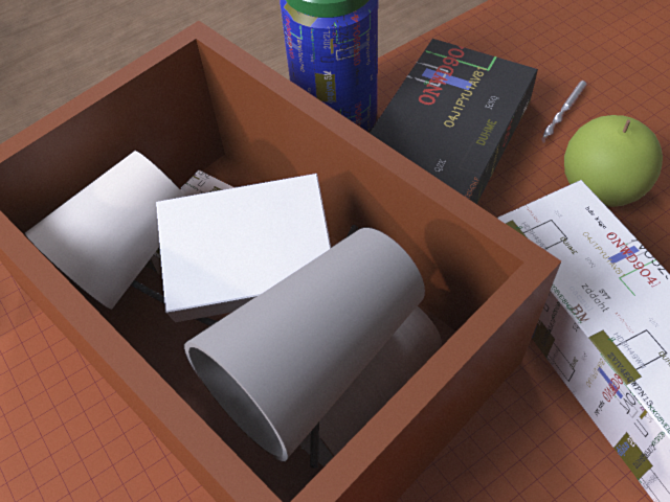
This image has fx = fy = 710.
I wonder if the box at column 237, row 244 is further away from the camera than point column 647, row 231.
Answer: No
I wonder if point column 218, row 121 is further away from the camera than the cup at column 108, row 228.
Answer: Yes
I wonder if point column 162, row 124 is further away from the camera than point column 577, row 261.
Answer: Yes
I wonder if point column 434, row 369 is further away from the camera than point column 77, row 39.
Answer: No
Compute the norm of the vector from point column 77, row 39 to the cup at column 108, row 228. Report lengths in inches.
Answer: 66.9
Estimate how far point column 162, row 124 lies from the box at column 237, row 244 in the physical scene. Report lengths in inches.
Answer: 5.6
Using depth, how far is point column 647, row 231 from point column 218, row 121? Report lengths in inches.
Answer: 13.1
